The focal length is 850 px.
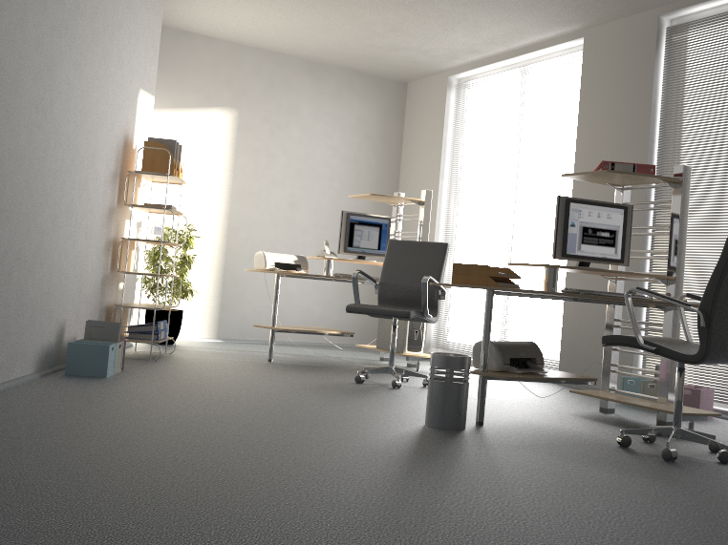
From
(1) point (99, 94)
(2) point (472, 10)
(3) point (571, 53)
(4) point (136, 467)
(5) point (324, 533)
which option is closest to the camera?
(5) point (324, 533)

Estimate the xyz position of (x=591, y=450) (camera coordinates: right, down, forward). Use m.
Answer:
(1.08, 0.84, 3.98)

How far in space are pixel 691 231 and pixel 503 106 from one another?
262 centimetres

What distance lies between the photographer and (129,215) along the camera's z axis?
681 centimetres

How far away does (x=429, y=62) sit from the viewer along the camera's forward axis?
8.53 meters

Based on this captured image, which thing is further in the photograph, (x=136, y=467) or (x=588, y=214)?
(x=588, y=214)

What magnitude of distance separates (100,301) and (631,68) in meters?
4.40

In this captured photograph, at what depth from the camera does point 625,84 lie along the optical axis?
658cm

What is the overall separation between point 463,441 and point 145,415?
58.0 inches

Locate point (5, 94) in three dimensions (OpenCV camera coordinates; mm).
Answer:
(-1711, -850, 4096)

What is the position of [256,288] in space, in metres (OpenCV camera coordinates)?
(-1.09, 0.16, 8.67)

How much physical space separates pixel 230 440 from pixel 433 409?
3.78 ft

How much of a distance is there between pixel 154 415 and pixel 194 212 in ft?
15.0

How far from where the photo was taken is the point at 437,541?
2.35 metres

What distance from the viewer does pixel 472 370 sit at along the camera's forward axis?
14.7ft

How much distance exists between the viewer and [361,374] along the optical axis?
623 cm

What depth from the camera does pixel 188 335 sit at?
8.35 meters

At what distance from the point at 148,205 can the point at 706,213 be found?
402 centimetres

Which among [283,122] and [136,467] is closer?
[136,467]

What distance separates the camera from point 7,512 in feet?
7.64

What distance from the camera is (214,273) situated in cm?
845

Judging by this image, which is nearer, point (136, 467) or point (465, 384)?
point (136, 467)

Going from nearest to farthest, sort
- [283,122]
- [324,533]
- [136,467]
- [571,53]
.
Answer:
[324,533] < [136,467] < [571,53] < [283,122]
